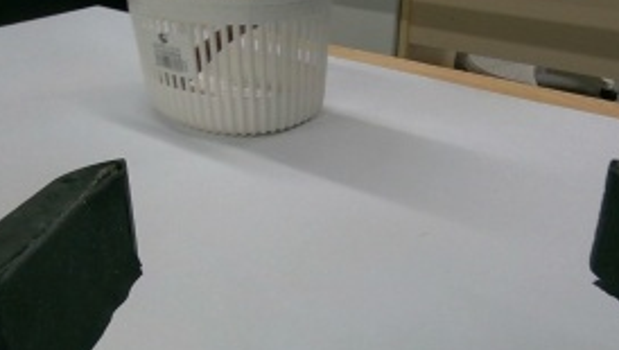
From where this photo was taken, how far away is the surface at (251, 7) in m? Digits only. 0.298
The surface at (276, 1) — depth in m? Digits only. 0.300
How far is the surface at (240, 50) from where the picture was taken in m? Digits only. 0.314
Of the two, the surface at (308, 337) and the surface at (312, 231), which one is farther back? surface at (312, 231)
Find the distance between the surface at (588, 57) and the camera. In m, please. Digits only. 1.292
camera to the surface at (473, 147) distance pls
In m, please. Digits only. 0.339
